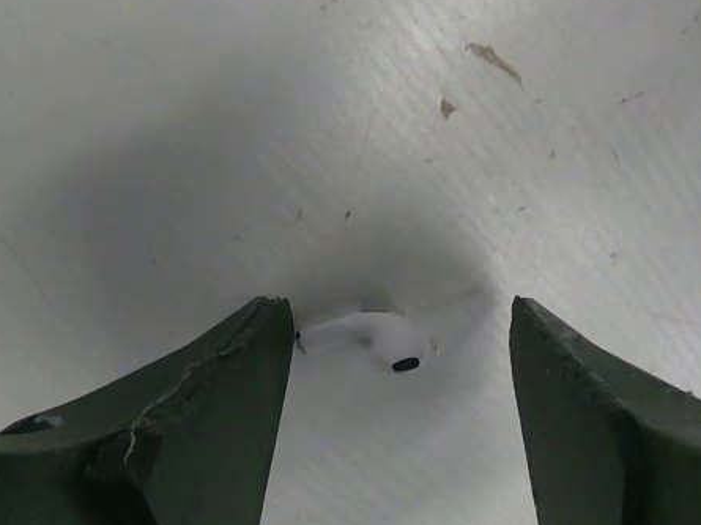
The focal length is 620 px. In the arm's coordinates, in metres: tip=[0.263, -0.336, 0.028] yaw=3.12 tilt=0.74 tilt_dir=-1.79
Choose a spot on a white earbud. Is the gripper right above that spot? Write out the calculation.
White earbud: at (400, 344)
Going straight down, the gripper lands at: (390, 301)
Gap right in the picture ≈ 0.003 m
Gap up in the picture ≈ -0.011 m
Picture right, in the arm's axes = (cos(yaw), sin(yaw)) = (cos(3.12), sin(3.12)) = (-1.000, 0.022)
Picture up, in the arm's axes = (-sin(yaw), cos(yaw)) = (-0.022, -1.000)
Move = gap right × picture right + gap up × picture up = 0.003 × (-1.000, 0.022) + (-0.011) × (-0.022, -1.000) = (-0.003, 0.011) m
Target = tip + move = (0.263, -0.336) + (-0.003, 0.011) = (0.260, -0.325) m
Length of the move = √((-0.003)² + 0.011²) = 0.011 m
Lined up (within 0.02 m)? 0.011 < 0.02, so yes
